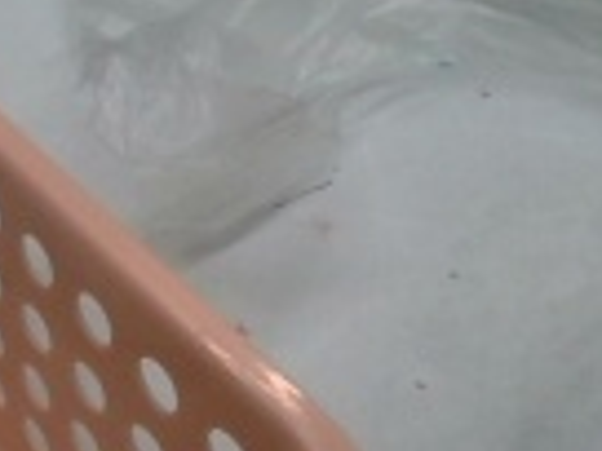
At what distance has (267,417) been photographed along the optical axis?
0.118 meters

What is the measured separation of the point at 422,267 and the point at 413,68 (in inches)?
3.49

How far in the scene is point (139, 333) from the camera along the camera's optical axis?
0.431ft

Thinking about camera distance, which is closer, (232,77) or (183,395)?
(183,395)

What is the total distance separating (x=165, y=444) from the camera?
0.138m

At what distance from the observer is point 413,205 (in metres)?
0.276

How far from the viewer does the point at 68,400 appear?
0.517 ft

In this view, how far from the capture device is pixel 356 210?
0.270m

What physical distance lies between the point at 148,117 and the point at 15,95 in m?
0.041

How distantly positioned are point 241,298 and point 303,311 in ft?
0.052

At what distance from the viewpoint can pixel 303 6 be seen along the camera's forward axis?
13.28 inches

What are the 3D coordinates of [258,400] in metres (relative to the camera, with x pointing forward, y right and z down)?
(0.118, -0.005, 0.022)

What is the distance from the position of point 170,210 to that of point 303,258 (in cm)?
3.8

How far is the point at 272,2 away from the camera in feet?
1.101

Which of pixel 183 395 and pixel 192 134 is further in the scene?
pixel 192 134

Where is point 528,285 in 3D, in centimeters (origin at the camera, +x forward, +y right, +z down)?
(25.9, 5.8, 1.6)

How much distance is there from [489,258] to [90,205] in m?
0.151

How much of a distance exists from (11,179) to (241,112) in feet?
0.506

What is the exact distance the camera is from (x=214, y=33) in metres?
0.318

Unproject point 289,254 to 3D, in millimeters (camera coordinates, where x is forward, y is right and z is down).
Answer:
(254, -4, 8)
